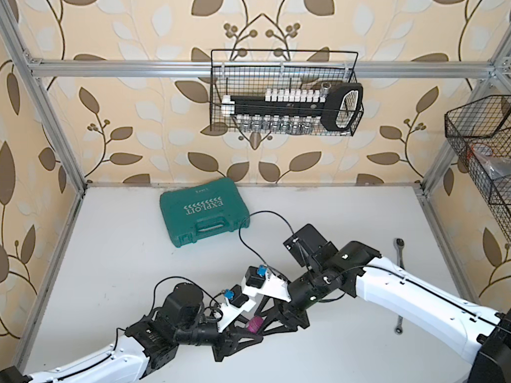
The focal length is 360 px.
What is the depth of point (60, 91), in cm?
101.2
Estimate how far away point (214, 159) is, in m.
1.197
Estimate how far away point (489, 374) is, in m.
0.424
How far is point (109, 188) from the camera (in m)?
1.240
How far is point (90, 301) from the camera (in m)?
0.971
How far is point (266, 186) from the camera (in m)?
1.252
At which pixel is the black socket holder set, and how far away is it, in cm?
(278, 111), 85.1 cm
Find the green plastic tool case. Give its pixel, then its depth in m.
(199, 211), 1.096 m
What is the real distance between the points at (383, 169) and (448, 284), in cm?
41.8
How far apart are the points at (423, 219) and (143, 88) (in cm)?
92.7
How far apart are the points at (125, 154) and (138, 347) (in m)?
0.745
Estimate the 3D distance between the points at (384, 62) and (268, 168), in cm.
45.4
